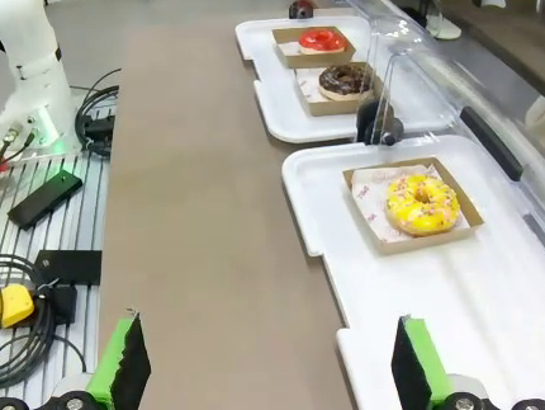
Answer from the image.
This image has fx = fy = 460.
Could you check if the yellow donut is closer to the camera than 10 inches? If something is missing from the image, reply "missing". No.
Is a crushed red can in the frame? No.
Kindly provide the distance between pixel (190, 255) and pixel (166, 9). Close to 126.0 inches.
